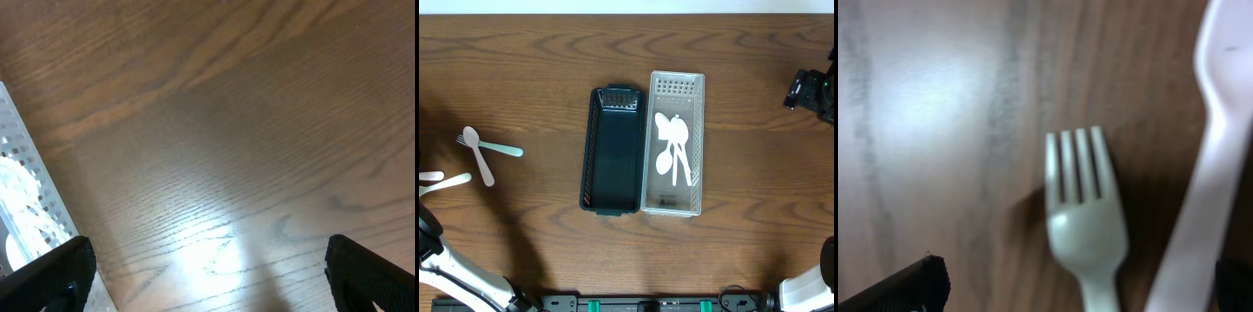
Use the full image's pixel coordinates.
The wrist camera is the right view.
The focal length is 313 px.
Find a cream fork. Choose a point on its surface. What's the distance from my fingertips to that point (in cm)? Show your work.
Where the fingertips would meet: pixel (1075, 274), depth ≈ 9.5 cm
Cream fork: pixel (1085, 221), depth ≈ 11.2 cm
Ahead = object depth - fingertip depth = 11.2 - 9.5 = 1.7 cm
Right of the fingertips ≈ 0.4 cm
Down from the fingertips ≈ -1.3 cm
Total distance = sqrt(ahead^2 + right^2 + down^2) = sqrt(1.7^2 + 0.4^2 + (-1.3)^2) = 2.2 cm
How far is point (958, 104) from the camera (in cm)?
10.8
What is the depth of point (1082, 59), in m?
0.100
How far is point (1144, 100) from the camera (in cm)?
10.3
